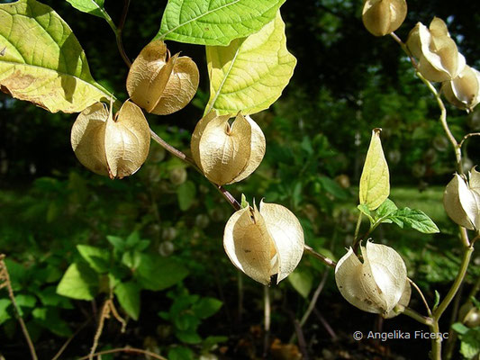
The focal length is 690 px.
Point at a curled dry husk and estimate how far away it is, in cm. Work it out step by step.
Pixel: (264, 241)
Edges: (227, 221), (299, 260)
Size in pixels = √((299 - 227)² + (260 - 221)²) = 82 px
Actual size ≈ 2.9 cm
Depth = focal length × actual size / size in pixels = 690 × 2.9 / 82 = 24.4 cm
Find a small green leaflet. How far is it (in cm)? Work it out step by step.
Pixel: (375, 175)
Edges: (373, 209), (376, 129)
Size in pixels = √((376 - 373)² + (209 - 129)²) = 80 px
Actual size ≈ 3.3 cm
Depth = focal length × actual size / size in pixels = 690 × 3.3 / 80 = 28.5 cm
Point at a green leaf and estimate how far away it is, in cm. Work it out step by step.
Pixel: (249, 71)
Edges: (205, 112), (285, 36)
Size in pixels = √((285 - 205)² + (112 - 36)²) = 110 px
Actual size ≈ 4.4 cm
Depth = focal length × actual size / size in pixels = 690 × 4.4 / 110 = 27.6 cm
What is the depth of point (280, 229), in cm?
25.0
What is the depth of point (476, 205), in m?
0.297
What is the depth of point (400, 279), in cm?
26.6
